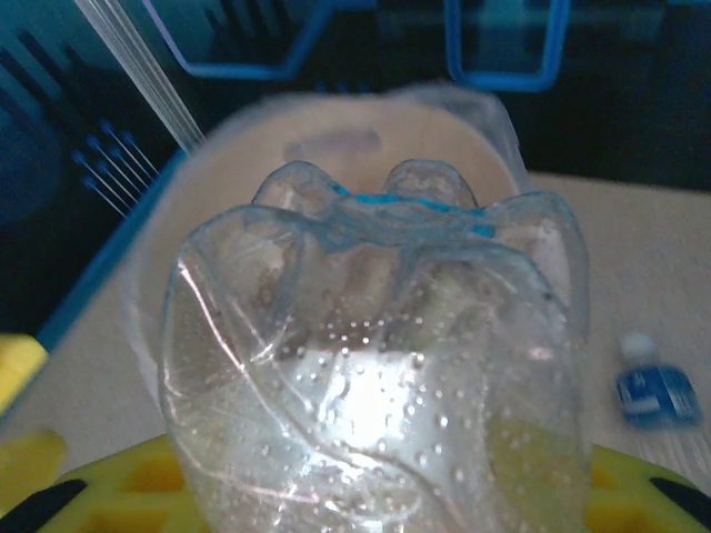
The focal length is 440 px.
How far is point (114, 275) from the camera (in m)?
0.726
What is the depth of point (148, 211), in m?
0.828
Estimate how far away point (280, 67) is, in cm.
66.6
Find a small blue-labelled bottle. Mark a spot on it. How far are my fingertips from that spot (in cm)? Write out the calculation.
Where the fingertips would meet: pixel (363, 432), depth ≈ 9.3 cm
Small blue-labelled bottle: pixel (656, 391), depth ≈ 40.0 cm
Ahead = object depth - fingertip depth = 40.0 - 9.3 = 30.7 cm
Right of the fingertips ≈ 27.6 cm
Down from the fingertips ≈ 7.7 cm
Straight-line distance = √(ahead² + right² + down²) = √(30.7² + 27.6² + 7.7²) = 42.0 cm
